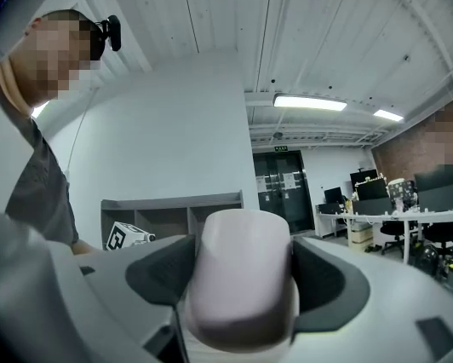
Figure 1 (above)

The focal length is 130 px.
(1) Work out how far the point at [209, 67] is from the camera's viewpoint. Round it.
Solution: 98 cm.
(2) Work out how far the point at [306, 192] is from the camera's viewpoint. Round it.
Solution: 326 cm.
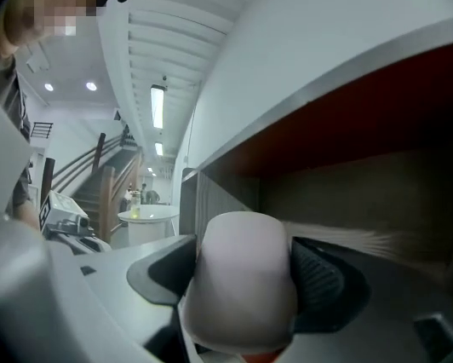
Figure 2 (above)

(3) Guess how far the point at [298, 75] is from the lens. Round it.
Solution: 21 cm.
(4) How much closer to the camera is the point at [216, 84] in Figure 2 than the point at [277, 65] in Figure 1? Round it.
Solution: 39 cm.
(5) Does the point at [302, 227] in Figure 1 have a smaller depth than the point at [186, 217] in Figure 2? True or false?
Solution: False.
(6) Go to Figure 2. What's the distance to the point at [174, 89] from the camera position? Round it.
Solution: 179 cm.
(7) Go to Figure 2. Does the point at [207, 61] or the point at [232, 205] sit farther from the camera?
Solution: The point at [207, 61].
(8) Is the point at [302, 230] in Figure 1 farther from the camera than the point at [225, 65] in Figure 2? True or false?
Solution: True.
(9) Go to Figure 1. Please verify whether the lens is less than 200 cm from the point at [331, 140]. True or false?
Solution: False.
